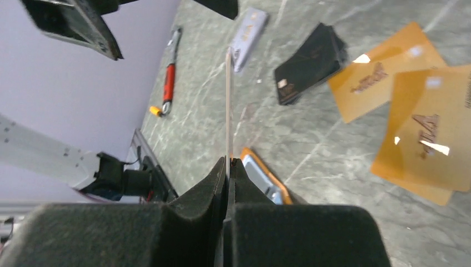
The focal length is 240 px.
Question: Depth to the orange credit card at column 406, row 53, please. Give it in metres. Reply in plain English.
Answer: From the viewpoint of this photo, the orange credit card at column 406, row 53 is 0.196 metres away.

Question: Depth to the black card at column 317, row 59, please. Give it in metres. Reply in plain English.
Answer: From the viewpoint of this photo, the black card at column 317, row 59 is 0.264 metres away.

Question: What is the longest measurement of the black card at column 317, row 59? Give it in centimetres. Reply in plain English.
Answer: From one end to the other, the black card at column 317, row 59 is roughly 9.3 centimetres.

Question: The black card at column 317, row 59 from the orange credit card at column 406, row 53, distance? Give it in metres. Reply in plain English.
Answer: The actual distance between the black card at column 317, row 59 and the orange credit card at column 406, row 53 is close to 0.086 metres.

